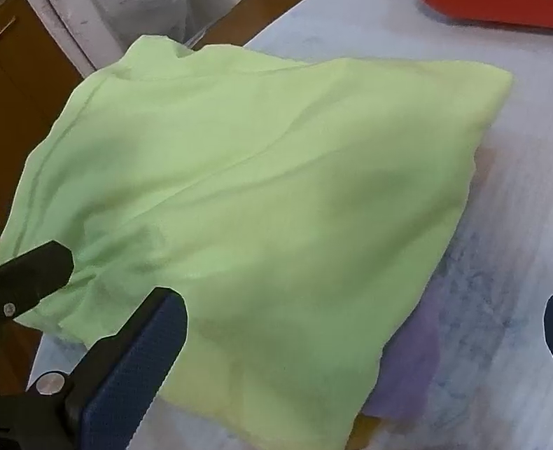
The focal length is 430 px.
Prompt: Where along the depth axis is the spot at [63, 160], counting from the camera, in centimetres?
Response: 22.8 centimetres.

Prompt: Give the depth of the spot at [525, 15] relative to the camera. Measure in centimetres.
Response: 23.2 centimetres.

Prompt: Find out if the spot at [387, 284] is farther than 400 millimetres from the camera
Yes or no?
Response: No.

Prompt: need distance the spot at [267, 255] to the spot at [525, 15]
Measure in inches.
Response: 9.4 inches.

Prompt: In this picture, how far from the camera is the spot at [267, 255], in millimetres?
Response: 162 millimetres.

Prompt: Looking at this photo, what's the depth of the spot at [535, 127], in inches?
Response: 8.8 inches.

